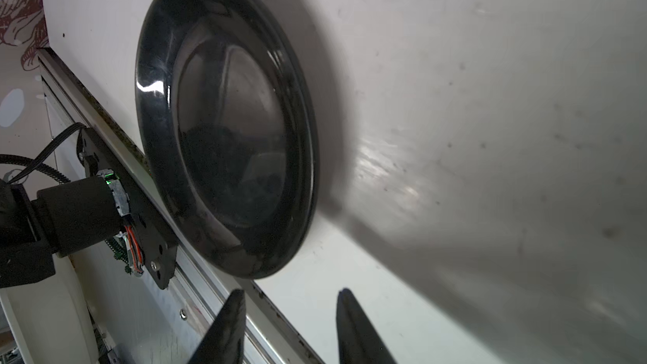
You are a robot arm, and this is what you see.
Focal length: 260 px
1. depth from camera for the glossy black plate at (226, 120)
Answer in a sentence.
The camera is 5 in from the glossy black plate at (226, 120).
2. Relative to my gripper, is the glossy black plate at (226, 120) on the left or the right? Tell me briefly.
Going by the photo, left.
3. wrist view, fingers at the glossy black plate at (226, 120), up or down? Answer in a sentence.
Nudge it up.
